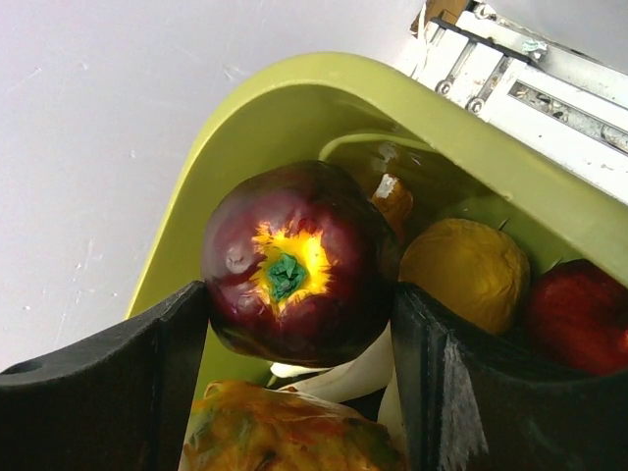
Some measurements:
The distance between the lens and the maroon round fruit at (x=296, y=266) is 11.6 cm.
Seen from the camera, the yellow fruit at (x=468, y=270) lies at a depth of 17.0 cm.
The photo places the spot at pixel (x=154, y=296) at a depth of 18.3 cm.
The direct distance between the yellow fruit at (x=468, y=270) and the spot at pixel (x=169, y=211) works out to 12.0 cm.
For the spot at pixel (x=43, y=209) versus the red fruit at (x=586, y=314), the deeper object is the spot at pixel (x=43, y=209).
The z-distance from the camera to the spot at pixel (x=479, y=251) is 17.3 cm.
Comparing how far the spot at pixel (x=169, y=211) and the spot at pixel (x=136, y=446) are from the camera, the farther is the spot at pixel (x=169, y=211).
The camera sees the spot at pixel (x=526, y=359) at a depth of 7.6 cm.
